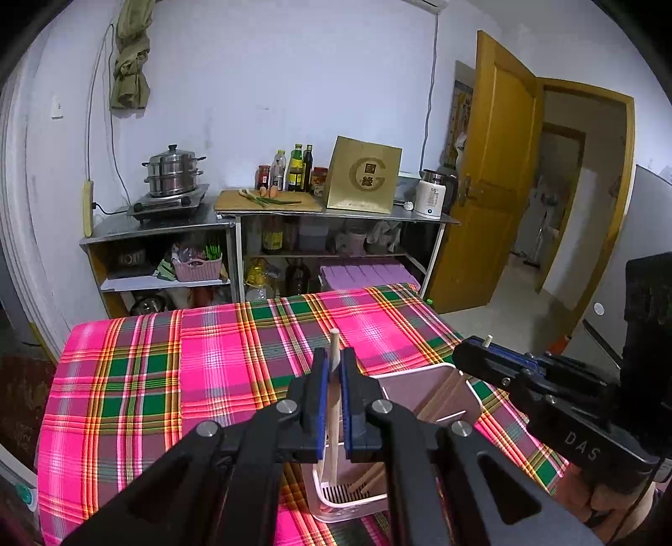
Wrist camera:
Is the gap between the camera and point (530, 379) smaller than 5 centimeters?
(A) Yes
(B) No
(B) No
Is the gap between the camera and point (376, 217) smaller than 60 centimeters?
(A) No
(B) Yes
(A) No
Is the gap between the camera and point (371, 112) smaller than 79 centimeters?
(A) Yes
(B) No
(B) No
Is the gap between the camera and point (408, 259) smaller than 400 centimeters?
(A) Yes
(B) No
(A) Yes
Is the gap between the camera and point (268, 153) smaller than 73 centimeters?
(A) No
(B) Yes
(A) No
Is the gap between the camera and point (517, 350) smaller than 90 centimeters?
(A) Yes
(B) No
(B) No
